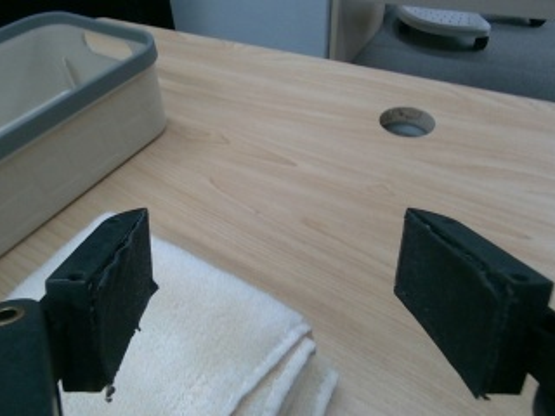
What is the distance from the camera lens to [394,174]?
31.8 centimetres

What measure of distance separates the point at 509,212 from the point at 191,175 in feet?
0.808

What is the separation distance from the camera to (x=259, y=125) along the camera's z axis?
1.229ft

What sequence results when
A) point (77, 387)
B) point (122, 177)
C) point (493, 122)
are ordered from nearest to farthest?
point (77, 387) < point (122, 177) < point (493, 122)

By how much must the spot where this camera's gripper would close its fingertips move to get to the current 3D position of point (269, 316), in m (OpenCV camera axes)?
(-0.002, 0.044, 0.064)

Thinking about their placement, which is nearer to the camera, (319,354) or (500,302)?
(500,302)

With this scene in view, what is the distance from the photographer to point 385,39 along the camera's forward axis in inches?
70.61

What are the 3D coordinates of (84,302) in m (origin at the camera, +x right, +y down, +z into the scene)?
(-0.033, 0.016, 0.061)

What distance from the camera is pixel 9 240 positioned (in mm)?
268

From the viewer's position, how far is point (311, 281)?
250 mm

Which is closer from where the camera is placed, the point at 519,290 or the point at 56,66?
the point at 519,290

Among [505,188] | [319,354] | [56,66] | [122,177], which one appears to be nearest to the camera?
[319,354]

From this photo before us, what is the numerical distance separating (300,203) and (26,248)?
0.712 ft

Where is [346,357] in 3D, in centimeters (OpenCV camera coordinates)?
(3.8, 8.4, 21.6)

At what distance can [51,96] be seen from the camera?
1.389ft

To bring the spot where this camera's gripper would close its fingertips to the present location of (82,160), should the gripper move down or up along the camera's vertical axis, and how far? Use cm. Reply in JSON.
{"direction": "up", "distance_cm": 4.6}

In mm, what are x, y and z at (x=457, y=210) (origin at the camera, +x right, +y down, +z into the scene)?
(130, 2, 289)

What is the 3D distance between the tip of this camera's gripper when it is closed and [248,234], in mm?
168

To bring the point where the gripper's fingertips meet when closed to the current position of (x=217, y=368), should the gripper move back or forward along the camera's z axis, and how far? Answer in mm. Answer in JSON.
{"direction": "forward", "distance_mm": 55}

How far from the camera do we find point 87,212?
0.301m

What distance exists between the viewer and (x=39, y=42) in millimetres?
390

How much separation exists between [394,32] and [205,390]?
6.526 feet

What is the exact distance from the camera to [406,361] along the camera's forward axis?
21.4 cm

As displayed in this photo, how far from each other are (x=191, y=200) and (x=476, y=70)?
1606mm

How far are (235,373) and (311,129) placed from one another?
10.04 inches

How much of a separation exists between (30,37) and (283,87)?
0.923 feet
